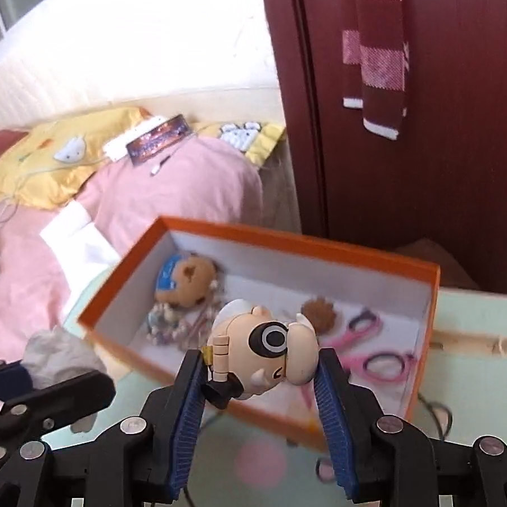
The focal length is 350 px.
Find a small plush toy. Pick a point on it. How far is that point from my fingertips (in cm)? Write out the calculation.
Where the fingertips would meet: at (262, 365), depth ≈ 12.9 cm
Small plush toy: at (186, 279), depth ≈ 29.4 cm
Forward = object depth - fingertip depth = 29.4 - 12.9 = 16.5 cm
Right of the fingertips ≈ -6.4 cm
Down from the fingertips ≈ -2.8 cm
Distance = √(forward² + right² + down²) = √(16.5² + (-6.4)² + (-2.8)²) = 17.9 cm
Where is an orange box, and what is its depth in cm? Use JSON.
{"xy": [270, 269], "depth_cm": 29.4}
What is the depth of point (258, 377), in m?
0.112
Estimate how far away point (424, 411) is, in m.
0.213
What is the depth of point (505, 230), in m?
0.643
